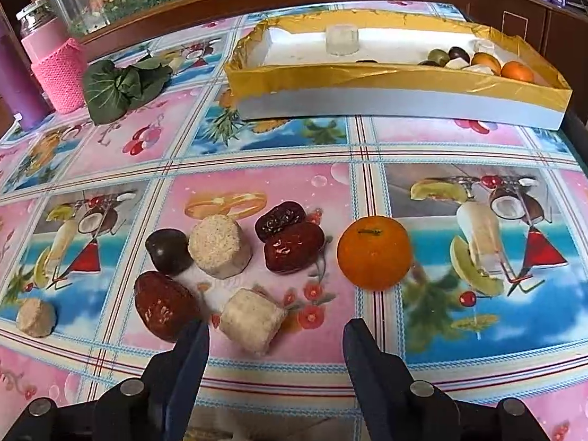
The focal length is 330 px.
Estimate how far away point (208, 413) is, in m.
0.13
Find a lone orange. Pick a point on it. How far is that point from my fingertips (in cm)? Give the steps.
Where the fingertips would meet: at (276, 329), depth ≈ 12.9 cm
Lone orange: at (375, 252), depth ≈ 13.7 cm
Ahead = object depth - fingertip depth = 13.7 - 12.9 = 0.8 cm
Right of the fingertips ≈ 4.3 cm
Down from the fingertips ≈ -3.1 cm
Distance = √(ahead² + right² + down²) = √(0.8² + 4.3² + (-3.1)²) = 5.4 cm
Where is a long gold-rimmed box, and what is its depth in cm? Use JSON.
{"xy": [385, 91], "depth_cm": 21.0}
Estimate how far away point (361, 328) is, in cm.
10.3
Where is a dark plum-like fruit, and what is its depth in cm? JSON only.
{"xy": [168, 252], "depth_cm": 17.0}
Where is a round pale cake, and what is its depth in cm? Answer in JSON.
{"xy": [221, 245], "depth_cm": 16.0}
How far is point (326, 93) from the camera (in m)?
0.22
